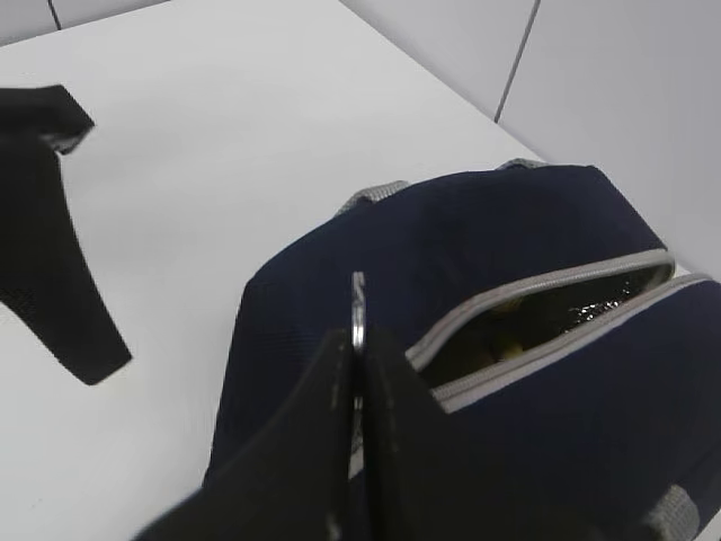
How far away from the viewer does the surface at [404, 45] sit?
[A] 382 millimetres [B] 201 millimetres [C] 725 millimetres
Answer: C
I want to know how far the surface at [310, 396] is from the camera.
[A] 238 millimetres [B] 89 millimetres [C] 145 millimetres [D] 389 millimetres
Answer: B
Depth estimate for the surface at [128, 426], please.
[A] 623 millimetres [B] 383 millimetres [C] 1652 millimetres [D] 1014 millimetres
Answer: B
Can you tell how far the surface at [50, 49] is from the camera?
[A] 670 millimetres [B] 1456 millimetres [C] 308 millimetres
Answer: A
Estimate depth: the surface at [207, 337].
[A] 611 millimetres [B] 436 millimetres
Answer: B
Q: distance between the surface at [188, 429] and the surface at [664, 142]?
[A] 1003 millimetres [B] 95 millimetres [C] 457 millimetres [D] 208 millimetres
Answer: C
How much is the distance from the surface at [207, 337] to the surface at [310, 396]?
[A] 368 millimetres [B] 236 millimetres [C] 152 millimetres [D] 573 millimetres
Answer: A
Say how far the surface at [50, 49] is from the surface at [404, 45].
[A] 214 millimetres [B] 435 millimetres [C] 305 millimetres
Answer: B
